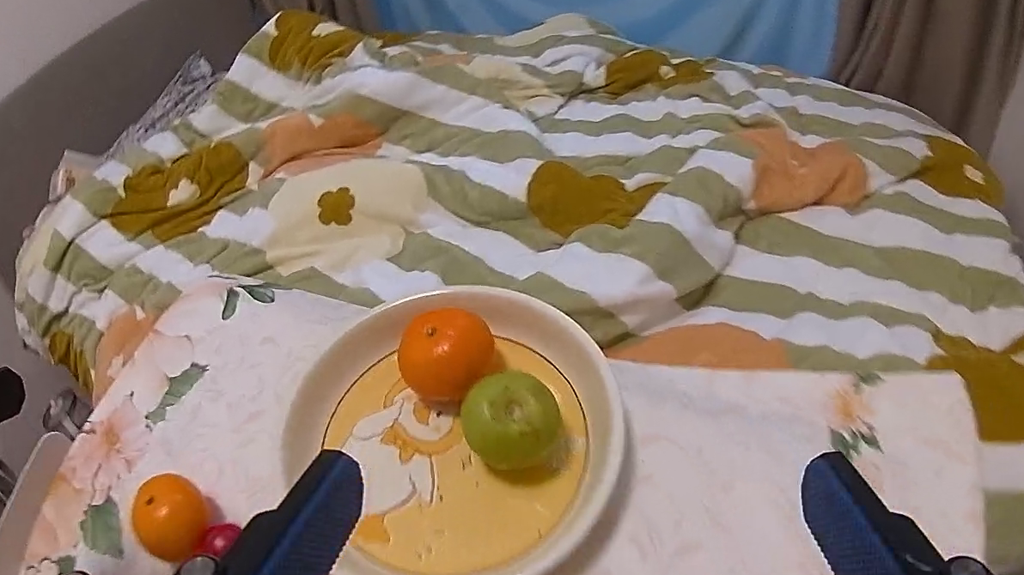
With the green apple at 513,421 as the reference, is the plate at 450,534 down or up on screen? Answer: down
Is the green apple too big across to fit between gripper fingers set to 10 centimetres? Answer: no
